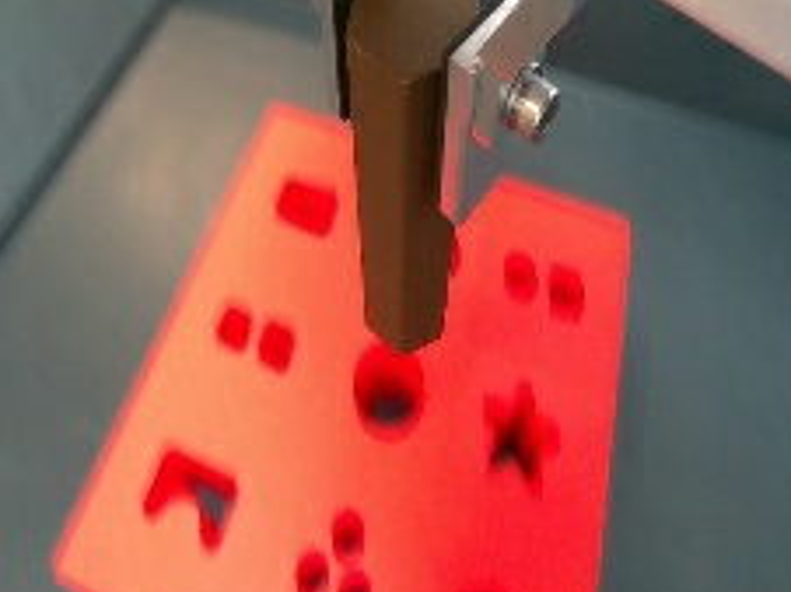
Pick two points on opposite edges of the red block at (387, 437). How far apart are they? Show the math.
Actual size ≈ 23.3 cm
Edge pixels: (148, 360), (605, 508)
Size in pixels = √((605 - 148)² + (508 - 360)²) = 480 px
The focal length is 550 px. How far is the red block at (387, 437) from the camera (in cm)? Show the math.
Depth = focal length · actual size / size in pixels = 550 · 23.3 / 480 = 26.7 cm
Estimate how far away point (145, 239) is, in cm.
38.1
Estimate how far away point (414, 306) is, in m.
0.183
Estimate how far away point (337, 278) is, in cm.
30.6
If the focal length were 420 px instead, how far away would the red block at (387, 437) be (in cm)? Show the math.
Depth = focal length · actual size / size in pixels = 420 · 23.3 / 480 = 20.4 cm
